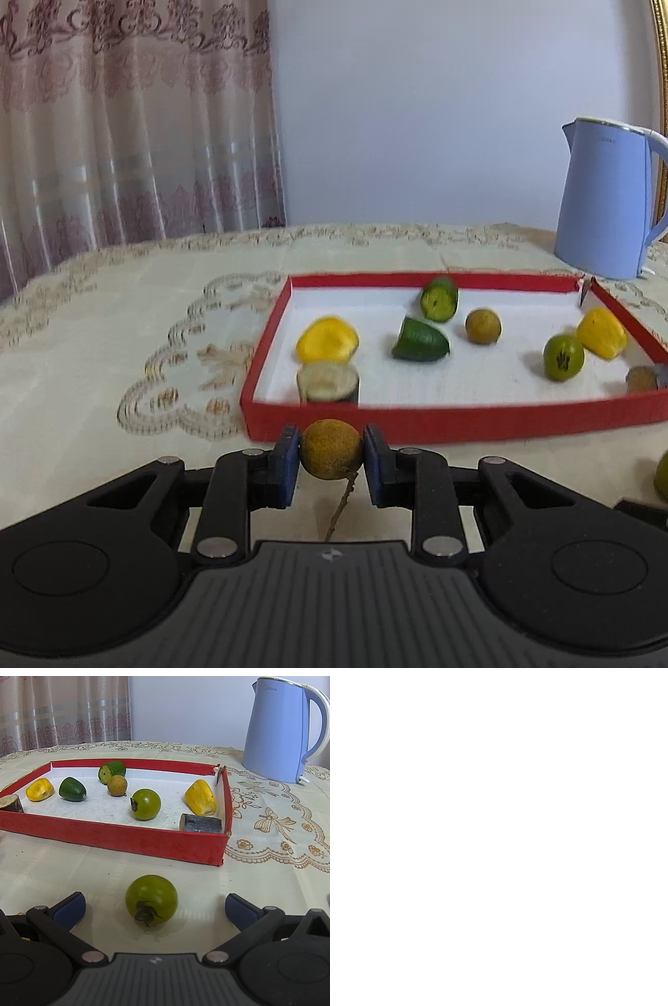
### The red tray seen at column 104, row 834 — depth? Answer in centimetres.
18.6

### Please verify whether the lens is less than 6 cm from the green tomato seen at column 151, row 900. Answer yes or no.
no

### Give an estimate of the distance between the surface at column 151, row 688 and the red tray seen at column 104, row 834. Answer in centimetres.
127.0

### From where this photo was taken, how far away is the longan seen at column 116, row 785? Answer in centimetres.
27.4

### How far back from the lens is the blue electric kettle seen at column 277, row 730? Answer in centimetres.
35.1

